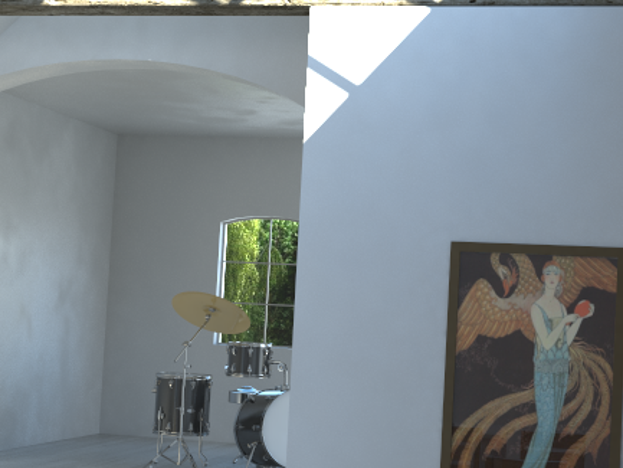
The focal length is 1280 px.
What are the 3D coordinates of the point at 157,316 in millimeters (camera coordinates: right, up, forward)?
(-1491, -801, 12550)

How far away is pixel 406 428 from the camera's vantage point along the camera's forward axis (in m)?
5.34

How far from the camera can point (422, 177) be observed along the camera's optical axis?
17.7 feet

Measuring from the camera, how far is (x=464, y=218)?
5.34 metres

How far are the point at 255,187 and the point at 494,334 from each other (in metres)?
7.29

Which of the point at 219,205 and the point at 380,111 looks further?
the point at 219,205

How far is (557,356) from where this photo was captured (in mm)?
5190

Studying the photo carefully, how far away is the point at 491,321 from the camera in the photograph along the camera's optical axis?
17.3ft

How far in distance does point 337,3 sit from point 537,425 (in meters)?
2.01

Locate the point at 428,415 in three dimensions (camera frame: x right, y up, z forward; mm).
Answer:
(490, -760, 5319)

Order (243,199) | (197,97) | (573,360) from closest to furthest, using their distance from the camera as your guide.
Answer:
(573,360) < (197,97) < (243,199)

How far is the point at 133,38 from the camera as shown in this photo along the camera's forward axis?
7196mm

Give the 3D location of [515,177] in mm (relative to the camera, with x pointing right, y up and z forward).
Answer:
(856, 235, 5301)

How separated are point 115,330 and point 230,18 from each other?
20.2 ft

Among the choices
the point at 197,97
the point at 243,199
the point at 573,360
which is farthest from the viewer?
the point at 243,199

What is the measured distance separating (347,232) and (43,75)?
2836mm

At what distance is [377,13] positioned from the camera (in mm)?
5513

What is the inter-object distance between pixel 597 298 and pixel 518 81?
97cm

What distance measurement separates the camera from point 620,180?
519 centimetres

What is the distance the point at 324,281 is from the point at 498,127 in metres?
0.99

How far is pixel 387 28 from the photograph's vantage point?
550 cm

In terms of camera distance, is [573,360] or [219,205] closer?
[573,360]
